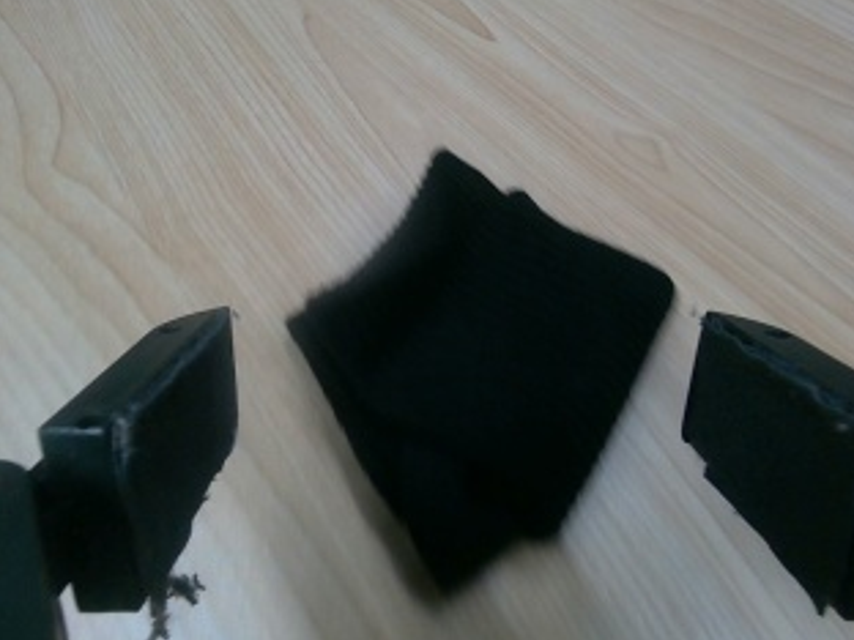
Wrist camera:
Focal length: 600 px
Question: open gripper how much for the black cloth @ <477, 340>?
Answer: approximately 8.5 centimetres

